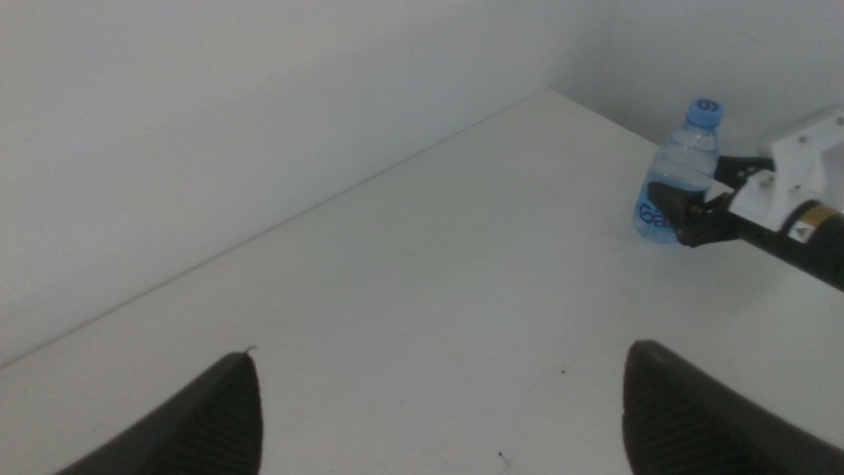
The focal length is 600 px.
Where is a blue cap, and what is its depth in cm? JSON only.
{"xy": [704, 112], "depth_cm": 55.7}
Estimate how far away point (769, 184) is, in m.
0.510
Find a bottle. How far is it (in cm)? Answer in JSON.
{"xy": [683, 164], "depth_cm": 59.1}
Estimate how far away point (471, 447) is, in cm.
51.4
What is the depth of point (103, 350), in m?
0.602
